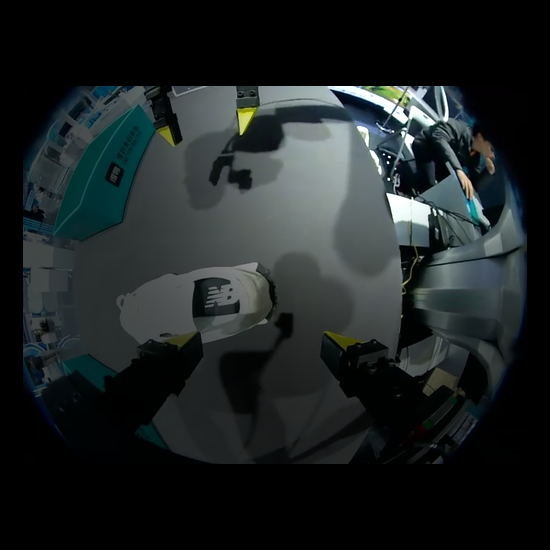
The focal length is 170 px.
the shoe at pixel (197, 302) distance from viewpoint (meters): 0.224
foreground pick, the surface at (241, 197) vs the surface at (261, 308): surface at (261, 308)
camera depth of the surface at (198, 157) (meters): 0.276
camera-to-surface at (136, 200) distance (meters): 0.275
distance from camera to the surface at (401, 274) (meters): 0.253
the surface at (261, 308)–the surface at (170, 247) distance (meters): 0.221
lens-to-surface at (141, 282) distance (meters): 0.264
